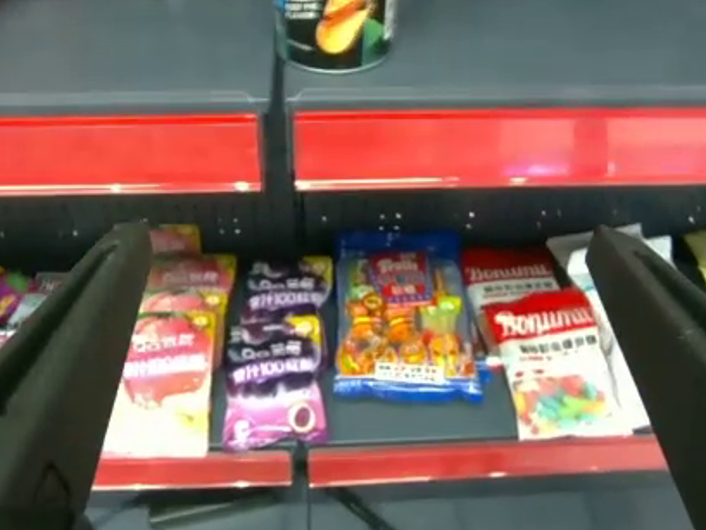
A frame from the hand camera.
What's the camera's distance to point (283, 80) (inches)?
Depth: 12.4 in.
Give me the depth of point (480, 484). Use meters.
Its depth is about 0.949 m.
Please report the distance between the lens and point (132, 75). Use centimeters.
About 30.2 cm from the camera.
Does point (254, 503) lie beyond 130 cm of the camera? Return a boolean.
False
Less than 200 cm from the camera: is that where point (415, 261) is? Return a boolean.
True
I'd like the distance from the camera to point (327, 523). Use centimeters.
Roughly 88.6 cm.
